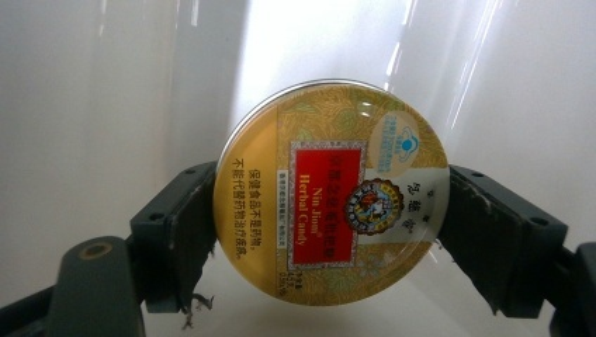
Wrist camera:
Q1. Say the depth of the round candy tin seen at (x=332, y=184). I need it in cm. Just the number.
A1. 8.2

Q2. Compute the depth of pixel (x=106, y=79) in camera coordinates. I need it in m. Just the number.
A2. 0.150

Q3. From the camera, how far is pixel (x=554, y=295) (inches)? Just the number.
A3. 2.6

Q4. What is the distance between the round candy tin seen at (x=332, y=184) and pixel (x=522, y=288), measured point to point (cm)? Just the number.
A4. 5.0

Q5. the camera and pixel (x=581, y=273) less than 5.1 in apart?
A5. Yes

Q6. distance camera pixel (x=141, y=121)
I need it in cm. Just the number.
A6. 15.8

